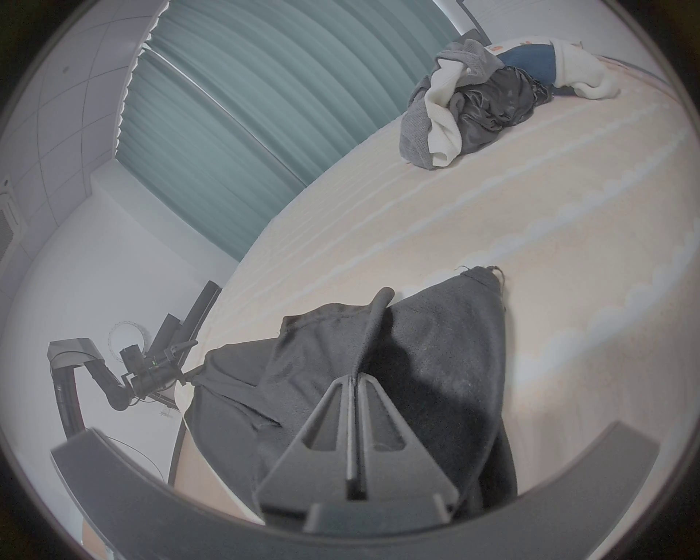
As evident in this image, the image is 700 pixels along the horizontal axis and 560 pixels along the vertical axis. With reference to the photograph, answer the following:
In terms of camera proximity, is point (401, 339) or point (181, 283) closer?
point (401, 339)

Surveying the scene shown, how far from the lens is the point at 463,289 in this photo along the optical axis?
10.2 cm

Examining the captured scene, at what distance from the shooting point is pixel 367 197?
1.068ft

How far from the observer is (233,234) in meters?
2.11

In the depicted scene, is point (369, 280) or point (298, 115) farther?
point (298, 115)

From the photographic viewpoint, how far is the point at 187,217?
1906mm

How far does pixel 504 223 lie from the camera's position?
118mm

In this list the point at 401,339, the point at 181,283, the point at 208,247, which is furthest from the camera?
the point at 208,247

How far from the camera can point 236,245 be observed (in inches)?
88.19

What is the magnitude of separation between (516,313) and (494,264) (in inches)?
1.51

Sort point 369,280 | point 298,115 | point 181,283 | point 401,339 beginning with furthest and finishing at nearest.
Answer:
point 181,283, point 298,115, point 369,280, point 401,339

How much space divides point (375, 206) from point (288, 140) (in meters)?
1.53

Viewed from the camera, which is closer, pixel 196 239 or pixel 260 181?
pixel 260 181

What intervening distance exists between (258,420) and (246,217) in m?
2.22

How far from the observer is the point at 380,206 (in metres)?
0.27

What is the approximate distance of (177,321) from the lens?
5.582ft

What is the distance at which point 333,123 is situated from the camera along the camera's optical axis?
116.8 centimetres

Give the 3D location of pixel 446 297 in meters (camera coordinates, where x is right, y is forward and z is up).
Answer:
(0.058, 0.106, -0.010)

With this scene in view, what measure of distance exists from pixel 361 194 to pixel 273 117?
150.0 cm

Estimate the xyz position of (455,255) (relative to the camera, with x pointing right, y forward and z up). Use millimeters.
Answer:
(82, 135, 19)

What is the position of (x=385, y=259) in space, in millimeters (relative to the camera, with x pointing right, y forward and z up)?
(36, 191, 22)

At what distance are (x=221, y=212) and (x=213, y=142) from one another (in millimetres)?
806

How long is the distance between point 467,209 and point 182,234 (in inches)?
116.29
